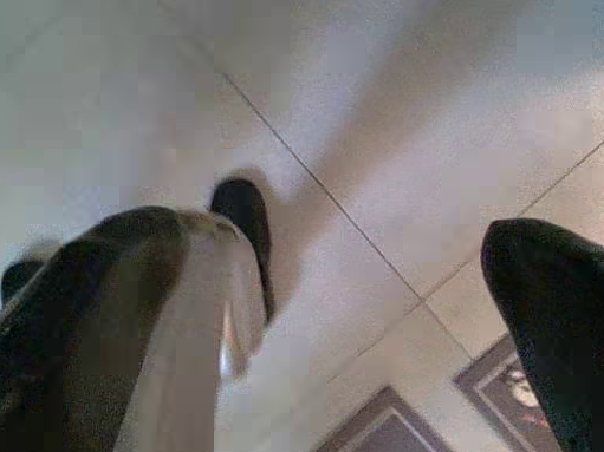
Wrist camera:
### Compare the point at x=456, y=446 with the point at x=72, y=155: which one is closer to the camera?
the point at x=72, y=155

### Which of these two is further from the camera: the point at x=442, y=355, the point at x=433, y=26?
the point at x=442, y=355

### What is the depth value of the point at x=280, y=142?
23.3 in

### Where along the depth axis is the point at x=279, y=261, counting from the camera?
24.6 in

### Is the point at x=595, y=307 in excess of 6.4 in from the lens?
no

### How long would a straight line from the point at x=442, y=355 to the point at x=72, y=155 be?
21.5 in

